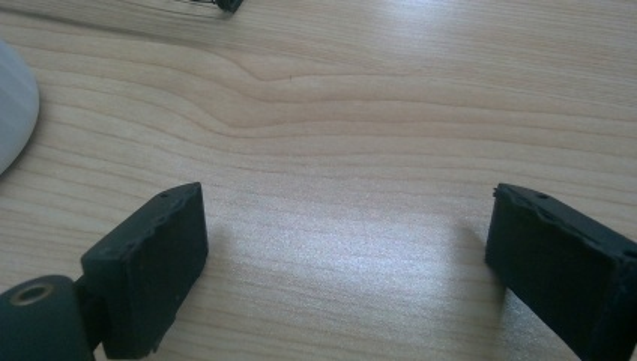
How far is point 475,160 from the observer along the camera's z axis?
119mm

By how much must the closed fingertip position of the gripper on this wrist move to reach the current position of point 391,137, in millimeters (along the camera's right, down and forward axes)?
(19, -23, 11)

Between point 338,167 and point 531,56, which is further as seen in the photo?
point 531,56

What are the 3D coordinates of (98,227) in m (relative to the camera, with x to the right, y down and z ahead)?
(-0.072, 0.016, 0.106)

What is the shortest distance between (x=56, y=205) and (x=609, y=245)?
0.15 m

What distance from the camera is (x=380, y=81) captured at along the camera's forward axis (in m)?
0.14

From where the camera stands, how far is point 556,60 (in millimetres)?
141

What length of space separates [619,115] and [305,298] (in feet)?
0.46

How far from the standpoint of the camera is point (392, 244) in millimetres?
104

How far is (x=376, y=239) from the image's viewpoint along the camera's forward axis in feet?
0.34

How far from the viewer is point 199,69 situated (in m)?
0.14

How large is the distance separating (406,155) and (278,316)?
7.0cm

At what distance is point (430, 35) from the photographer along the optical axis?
14.9 centimetres

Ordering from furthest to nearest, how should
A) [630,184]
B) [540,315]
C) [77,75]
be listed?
[77,75]
[630,184]
[540,315]

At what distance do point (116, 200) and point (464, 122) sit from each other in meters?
0.13

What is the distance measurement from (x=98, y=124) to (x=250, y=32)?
7.5cm

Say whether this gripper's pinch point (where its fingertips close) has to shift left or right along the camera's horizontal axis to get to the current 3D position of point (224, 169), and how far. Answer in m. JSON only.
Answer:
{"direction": "left", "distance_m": 0.042}

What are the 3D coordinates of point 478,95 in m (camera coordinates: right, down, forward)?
(0.065, -0.034, 0.133)

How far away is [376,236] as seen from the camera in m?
0.11

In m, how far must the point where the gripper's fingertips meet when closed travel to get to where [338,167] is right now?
0.01

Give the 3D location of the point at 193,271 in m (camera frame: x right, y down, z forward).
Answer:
(-0.030, 0.022, 0.079)

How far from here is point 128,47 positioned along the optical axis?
0.14 metres

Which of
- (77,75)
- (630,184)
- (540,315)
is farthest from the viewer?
(77,75)

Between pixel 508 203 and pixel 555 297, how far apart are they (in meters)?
0.02

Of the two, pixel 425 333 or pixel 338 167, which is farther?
pixel 338 167

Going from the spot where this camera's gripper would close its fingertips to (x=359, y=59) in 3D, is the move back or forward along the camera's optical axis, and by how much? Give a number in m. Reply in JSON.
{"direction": "forward", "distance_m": 0.029}

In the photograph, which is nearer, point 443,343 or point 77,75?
point 443,343
